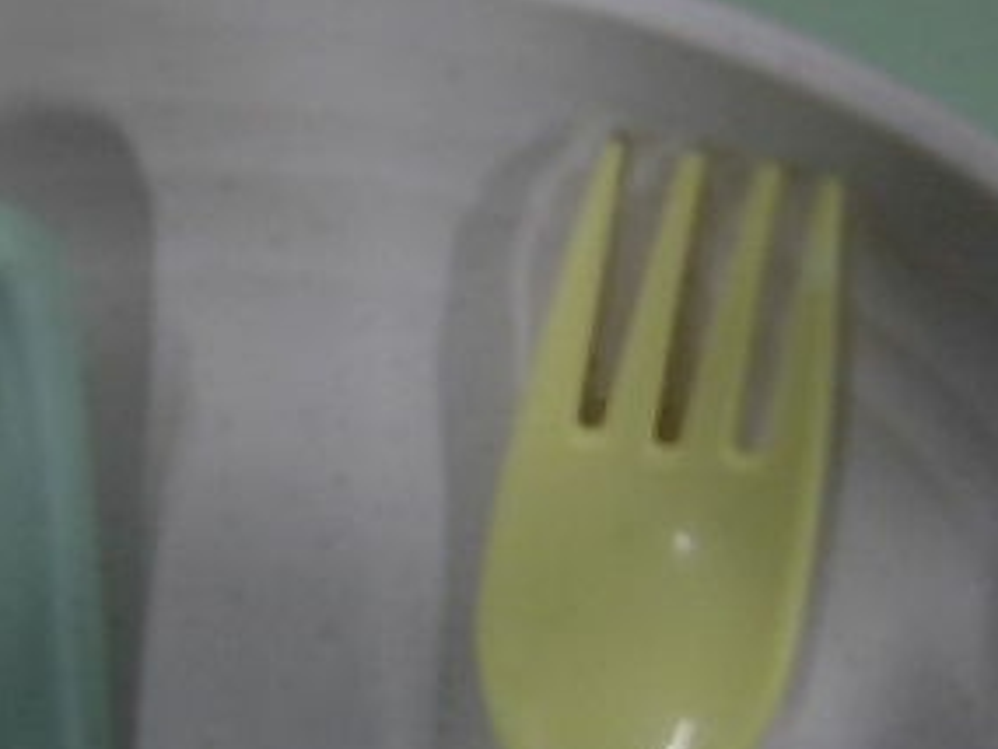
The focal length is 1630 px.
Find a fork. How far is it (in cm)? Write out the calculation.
Location: (649, 561)
Opposite edges: (488, 701), (754, 744)
Size in pixels = sqrt((754 - 488)^2 + (744 - 701)^2) = 269 px
Real size ≈ 2.2 cm
Distance from the camera = focal length * real size / size in pixels = 1630 * 2.2 / 269 = 13.3 cm
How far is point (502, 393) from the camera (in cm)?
12.9
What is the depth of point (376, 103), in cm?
11.5
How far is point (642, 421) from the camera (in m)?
0.124
